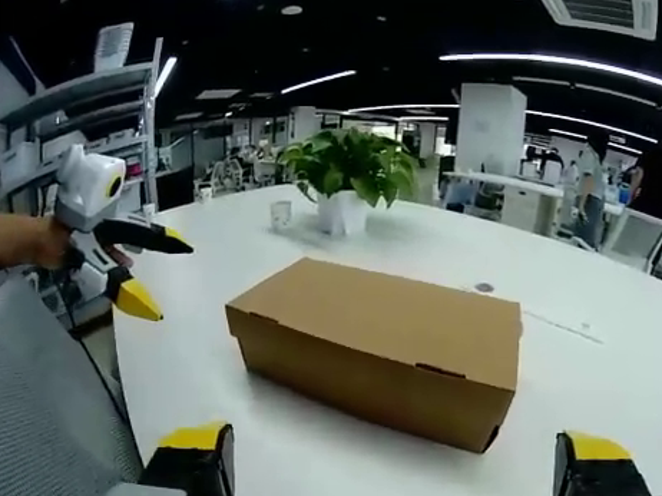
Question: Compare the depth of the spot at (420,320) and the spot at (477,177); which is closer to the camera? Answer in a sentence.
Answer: Between the spot at (420,320) and the spot at (477,177), the one that comes first in depth is the spot at (420,320).

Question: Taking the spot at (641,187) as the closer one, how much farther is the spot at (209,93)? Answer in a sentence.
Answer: The depth gap between the spot at (641,187) and the farther spot at (209,93) is 4.05 metres.

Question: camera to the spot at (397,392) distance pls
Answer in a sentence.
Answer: From the viewpoint of this photo, the spot at (397,392) is 0.23 metres away.

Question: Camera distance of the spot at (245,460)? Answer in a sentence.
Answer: The spot at (245,460) sits 0.22 metres from the camera.

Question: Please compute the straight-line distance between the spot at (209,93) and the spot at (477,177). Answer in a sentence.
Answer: The 3D distance between the spot at (209,93) and the spot at (477,177) comes to 5.40 metres.

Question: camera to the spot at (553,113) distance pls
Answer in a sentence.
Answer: The spot at (553,113) appears at a camera distance of 4.54 metres.

